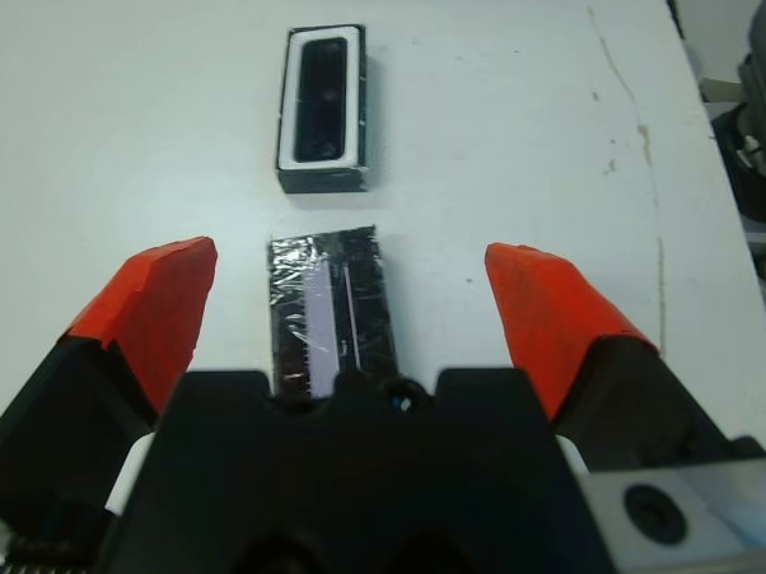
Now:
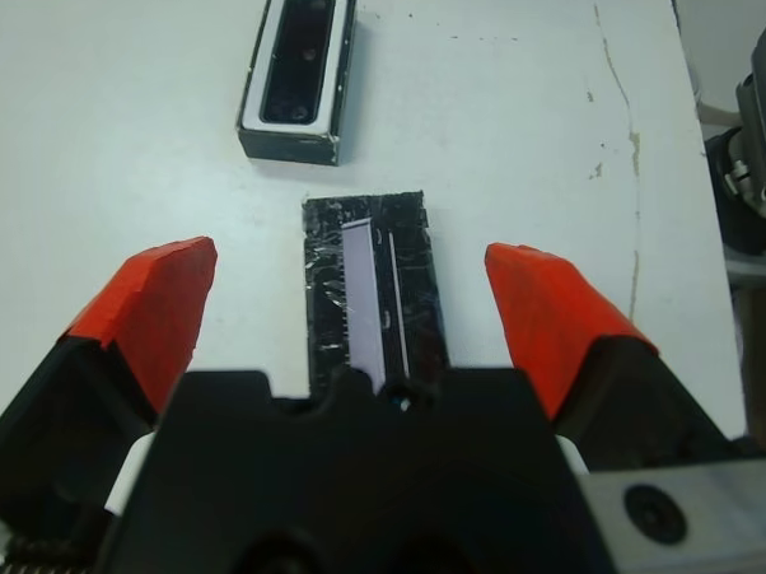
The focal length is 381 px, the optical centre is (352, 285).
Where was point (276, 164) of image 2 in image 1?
[311, 197]
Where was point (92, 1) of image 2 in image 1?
[128, 68]
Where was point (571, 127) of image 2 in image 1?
[580, 128]
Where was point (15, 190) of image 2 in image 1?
[87, 245]
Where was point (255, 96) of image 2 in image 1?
[287, 139]
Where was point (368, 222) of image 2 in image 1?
moved
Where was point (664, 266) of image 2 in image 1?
[686, 249]
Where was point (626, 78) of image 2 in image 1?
[628, 74]
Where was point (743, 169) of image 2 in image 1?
[755, 144]
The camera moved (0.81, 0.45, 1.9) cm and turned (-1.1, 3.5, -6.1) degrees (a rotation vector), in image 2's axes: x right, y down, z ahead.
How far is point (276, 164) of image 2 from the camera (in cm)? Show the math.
In image 1: (311, 197)
Lens distortion: small
With the camera's turn undone = (311, 197) rotated by (1.1, -3.5, 6.1) degrees = (297, 183)
Disparity in x = 297 - 276 = 21 px
Pixels from centre = 297 - 352 = -55 px
Depth = (focal length * move right - pixels from centre * move ahead) / disparity = (381 * 0.81 - (-55) * 1.9) / 21 = (308.61 - (-104.5)) / 21 = 413.11 / 21 = 19.7 cm
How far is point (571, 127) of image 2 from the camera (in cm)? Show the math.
In image 1: (580, 128)
Lens distortion: small
With the camera's turn undone = (580, 128) rotated by (1.1, -3.5, 6.1) degrees = (566, 148)
Disparity in y = 148 - 127 = 21 px
Pixels from centre = 148 - 285 = -137 px
Depth = (focal length * move down - pixels from centre * move ahead) / disparity = (381 * 0.45 - (-137) * 1.9) / 21 = (171.45 - (-260.3)) / 21 = 431.75 / 21 = 20.6 cm
